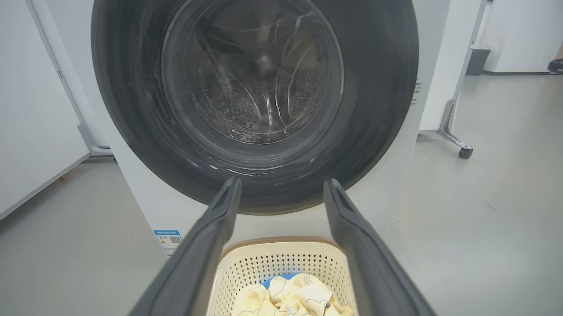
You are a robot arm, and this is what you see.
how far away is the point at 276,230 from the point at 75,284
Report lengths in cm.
57.4 centimetres

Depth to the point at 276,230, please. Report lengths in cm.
I'd say 52.5 centimetres.

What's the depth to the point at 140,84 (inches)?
Roughly 13.7 inches from the viewpoint.

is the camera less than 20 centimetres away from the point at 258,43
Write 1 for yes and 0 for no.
0

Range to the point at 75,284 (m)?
Somewhere near 0.556 metres.

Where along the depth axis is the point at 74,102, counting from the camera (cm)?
About 104.8 centimetres.

